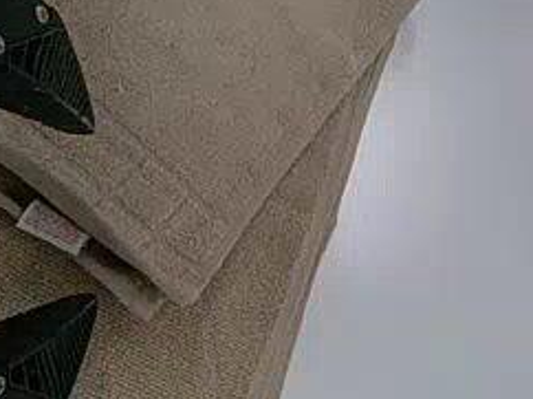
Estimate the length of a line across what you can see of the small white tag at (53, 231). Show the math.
True span ≈ 2.8 cm
Endpoints: (24, 210), (80, 250)
Span in the image = √((80 − 24)² + (250 − 210)²) = 69 px
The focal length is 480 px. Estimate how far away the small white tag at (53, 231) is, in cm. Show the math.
Distance from the camera = focal length × true span ÷ span in the image = 480 × 2.8 ÷ 69 = 19.5 cm
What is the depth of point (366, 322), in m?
0.29
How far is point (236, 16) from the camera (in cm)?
29.6
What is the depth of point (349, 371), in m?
0.28
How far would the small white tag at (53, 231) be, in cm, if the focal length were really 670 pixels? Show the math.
Distance from the camera = focal length × true span ÷ span in the image = 670 × 2.8 ÷ 69 = 27.2 cm
